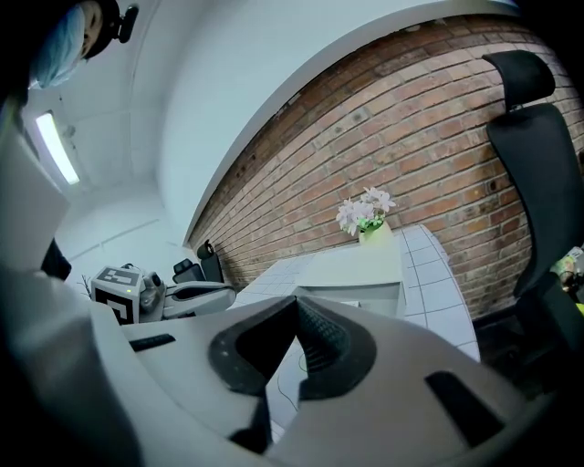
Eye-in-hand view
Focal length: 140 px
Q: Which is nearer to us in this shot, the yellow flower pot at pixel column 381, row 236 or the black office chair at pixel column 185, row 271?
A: The yellow flower pot.
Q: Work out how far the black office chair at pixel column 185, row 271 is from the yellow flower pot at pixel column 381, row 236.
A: 110.7 in.
